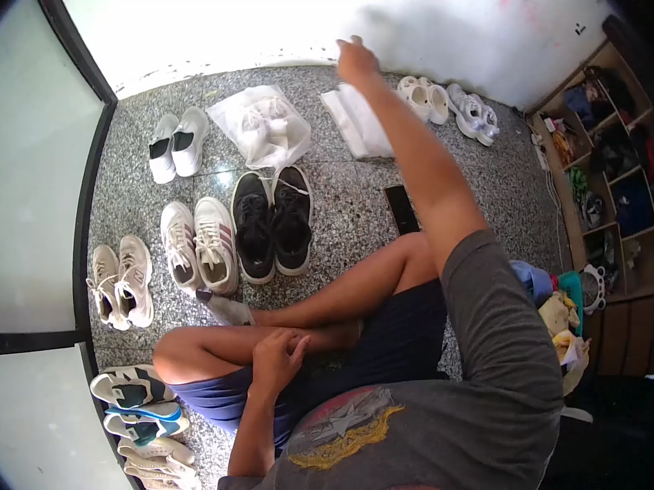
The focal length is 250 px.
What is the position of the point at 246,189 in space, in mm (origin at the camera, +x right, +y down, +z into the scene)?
(-207, -143, 611)

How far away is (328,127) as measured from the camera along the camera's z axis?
775 millimetres

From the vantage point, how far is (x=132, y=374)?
464 millimetres

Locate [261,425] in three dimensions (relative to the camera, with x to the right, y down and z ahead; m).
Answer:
(-0.113, 0.332, 0.360)

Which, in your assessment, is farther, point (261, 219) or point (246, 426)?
point (261, 219)

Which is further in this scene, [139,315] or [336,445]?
[139,315]

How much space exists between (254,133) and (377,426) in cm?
69.2

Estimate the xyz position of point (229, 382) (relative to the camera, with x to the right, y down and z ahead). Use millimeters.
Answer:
(-178, 257, 390)

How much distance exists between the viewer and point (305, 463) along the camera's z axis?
0.790ft

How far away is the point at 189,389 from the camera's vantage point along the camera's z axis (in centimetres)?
36.4

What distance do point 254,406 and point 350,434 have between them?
197mm

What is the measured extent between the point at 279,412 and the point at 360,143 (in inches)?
30.75

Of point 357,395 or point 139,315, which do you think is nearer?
point 357,395

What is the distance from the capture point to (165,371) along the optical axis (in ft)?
1.177

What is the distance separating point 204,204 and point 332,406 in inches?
22.38

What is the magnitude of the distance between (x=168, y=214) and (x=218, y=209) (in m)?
0.148

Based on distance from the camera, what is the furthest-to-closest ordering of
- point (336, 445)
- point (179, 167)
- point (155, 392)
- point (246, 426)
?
1. point (179, 167)
2. point (155, 392)
3. point (246, 426)
4. point (336, 445)

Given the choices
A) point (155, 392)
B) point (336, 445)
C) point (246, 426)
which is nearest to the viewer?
point (336, 445)

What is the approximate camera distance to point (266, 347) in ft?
1.369

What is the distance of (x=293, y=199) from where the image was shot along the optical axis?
2.014 ft

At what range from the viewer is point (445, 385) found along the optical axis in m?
0.224

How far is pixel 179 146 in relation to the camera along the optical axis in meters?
0.610

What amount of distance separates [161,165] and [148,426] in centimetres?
74.5
